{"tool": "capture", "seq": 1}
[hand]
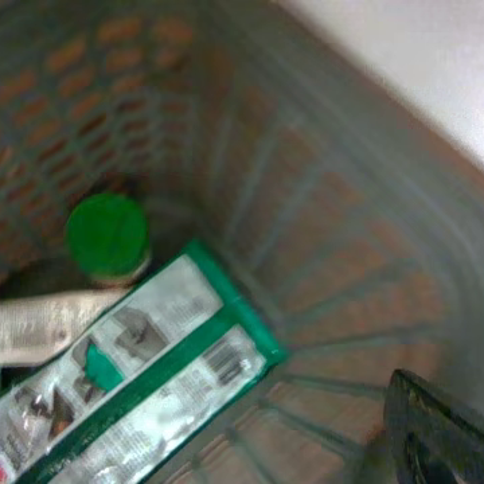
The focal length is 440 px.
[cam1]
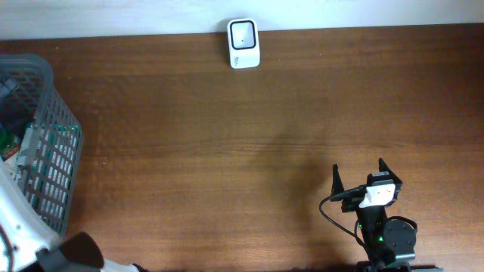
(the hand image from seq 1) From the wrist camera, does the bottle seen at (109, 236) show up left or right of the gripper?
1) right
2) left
2)
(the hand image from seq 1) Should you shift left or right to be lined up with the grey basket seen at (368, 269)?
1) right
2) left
1)
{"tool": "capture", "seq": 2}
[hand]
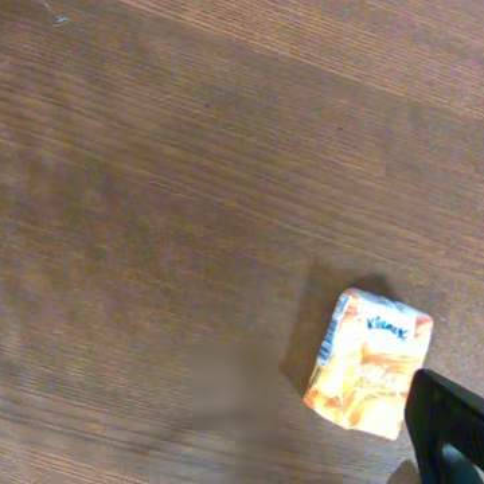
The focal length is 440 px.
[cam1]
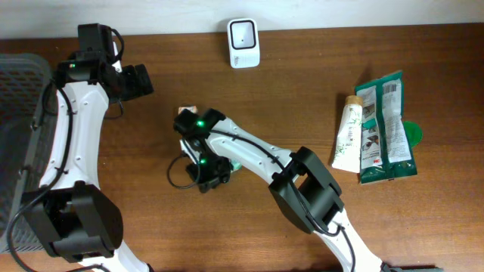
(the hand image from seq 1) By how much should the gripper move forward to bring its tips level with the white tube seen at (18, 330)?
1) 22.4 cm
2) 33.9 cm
1)
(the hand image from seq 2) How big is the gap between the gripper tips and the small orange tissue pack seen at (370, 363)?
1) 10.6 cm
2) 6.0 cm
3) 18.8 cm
3)
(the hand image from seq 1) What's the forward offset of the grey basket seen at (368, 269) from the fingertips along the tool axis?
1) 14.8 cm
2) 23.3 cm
1)
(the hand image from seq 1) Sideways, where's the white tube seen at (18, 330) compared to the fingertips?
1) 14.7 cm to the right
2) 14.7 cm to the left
2)
